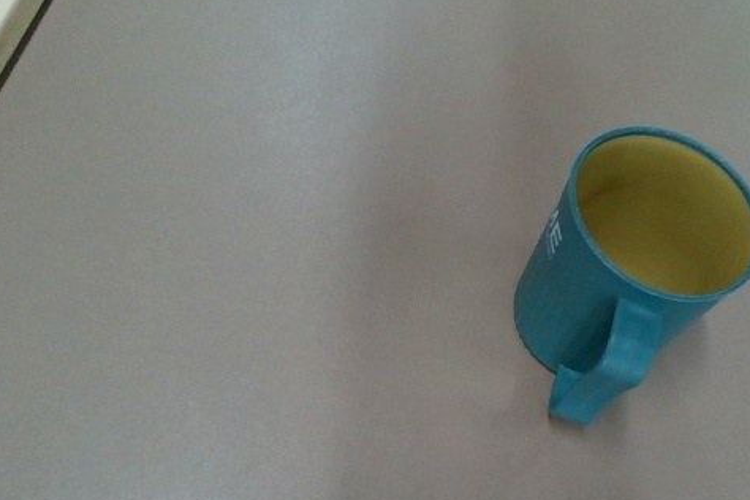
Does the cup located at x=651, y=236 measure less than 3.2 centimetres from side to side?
No
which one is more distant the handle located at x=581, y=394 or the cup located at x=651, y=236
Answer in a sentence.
Measured from the camera, the farther of the handle located at x=581, y=394 and the cup located at x=651, y=236 is the cup.
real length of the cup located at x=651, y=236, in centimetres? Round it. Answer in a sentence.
Physically, the cup located at x=651, y=236 is about 12 centimetres in length.
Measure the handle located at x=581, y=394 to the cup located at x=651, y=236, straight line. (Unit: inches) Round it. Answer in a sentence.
As the crow flies, the handle located at x=581, y=394 to the cup located at x=651, y=236 is 4 inches.
